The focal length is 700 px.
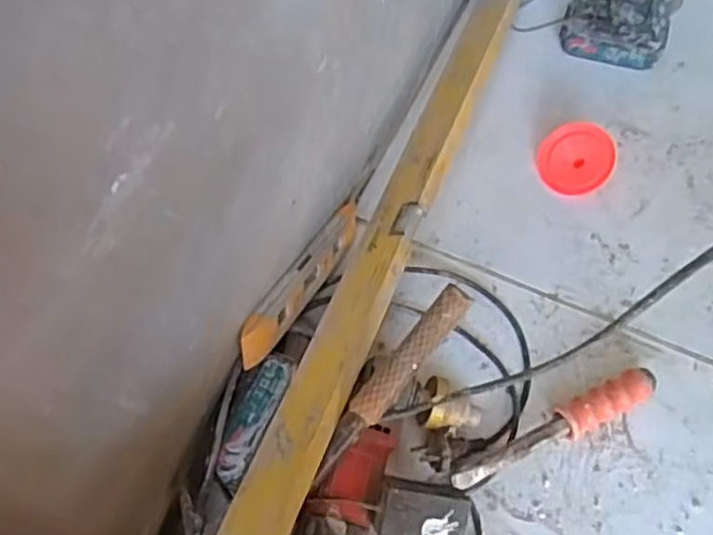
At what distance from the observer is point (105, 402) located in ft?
1.342

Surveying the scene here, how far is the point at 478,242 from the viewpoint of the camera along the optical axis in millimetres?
755

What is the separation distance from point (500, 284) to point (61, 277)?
50.3 cm

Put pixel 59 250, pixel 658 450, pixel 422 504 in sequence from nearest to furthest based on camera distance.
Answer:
pixel 59 250 → pixel 422 504 → pixel 658 450

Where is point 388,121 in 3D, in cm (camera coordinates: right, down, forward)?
(3.5, -16.3, 77.8)

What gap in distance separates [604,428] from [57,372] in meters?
0.505

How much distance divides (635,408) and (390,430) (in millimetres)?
246

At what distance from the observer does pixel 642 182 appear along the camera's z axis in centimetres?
78.6

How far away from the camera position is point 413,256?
29.28 inches

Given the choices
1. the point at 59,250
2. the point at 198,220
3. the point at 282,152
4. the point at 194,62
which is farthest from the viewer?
the point at 282,152

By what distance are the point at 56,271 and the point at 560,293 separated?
0.539 m

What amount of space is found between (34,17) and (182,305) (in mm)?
242

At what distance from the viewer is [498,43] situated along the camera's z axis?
0.802 meters

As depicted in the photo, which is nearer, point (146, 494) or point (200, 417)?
point (146, 494)

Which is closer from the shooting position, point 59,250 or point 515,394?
point 59,250

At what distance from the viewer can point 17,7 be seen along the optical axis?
230mm

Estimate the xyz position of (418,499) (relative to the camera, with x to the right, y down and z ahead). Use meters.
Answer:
(0.049, 0.186, 0.568)

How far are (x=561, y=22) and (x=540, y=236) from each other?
0.988 ft

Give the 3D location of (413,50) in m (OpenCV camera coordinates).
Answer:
(0.062, -0.237, 0.758)

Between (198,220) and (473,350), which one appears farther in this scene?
(473,350)

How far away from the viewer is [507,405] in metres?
0.669

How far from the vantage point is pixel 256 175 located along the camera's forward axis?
487 millimetres

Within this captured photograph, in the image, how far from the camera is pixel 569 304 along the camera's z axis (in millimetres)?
718
